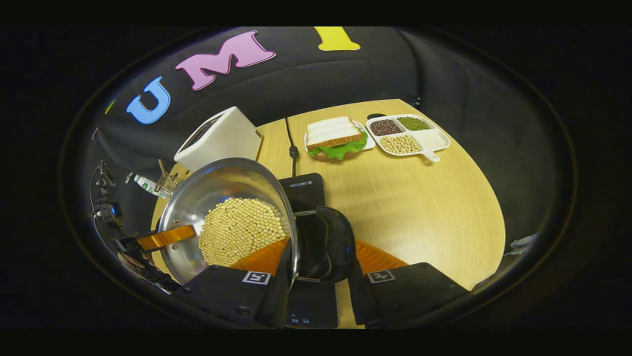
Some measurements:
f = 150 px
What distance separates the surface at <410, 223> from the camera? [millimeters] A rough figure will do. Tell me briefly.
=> The surface at <410, 223> sits 168 mm from the camera.
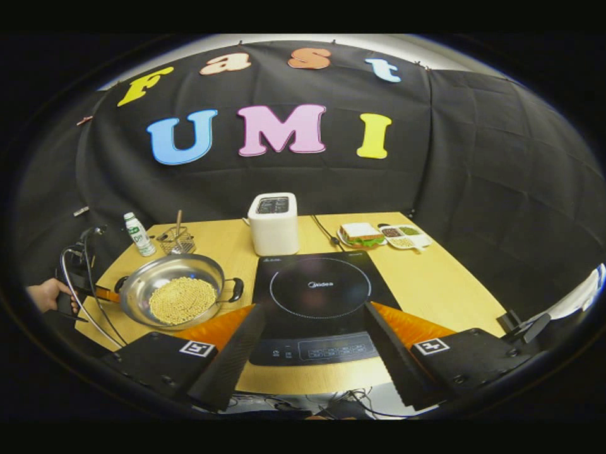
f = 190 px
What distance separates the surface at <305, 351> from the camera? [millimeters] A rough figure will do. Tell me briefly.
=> The surface at <305, 351> sits 230 mm from the camera.
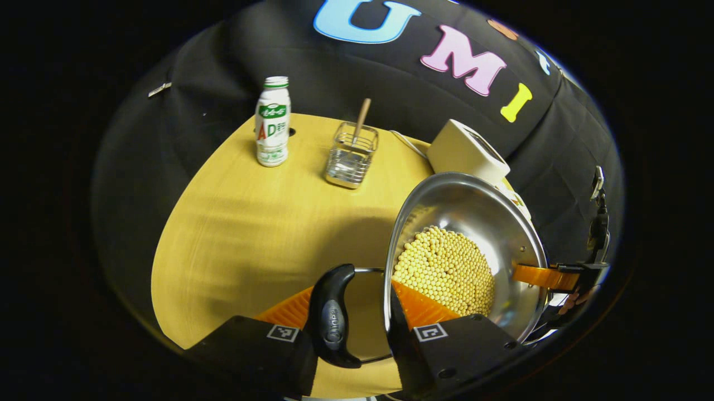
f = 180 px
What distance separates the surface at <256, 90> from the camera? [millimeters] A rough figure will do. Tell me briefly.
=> The surface at <256, 90> sits 401 mm from the camera.
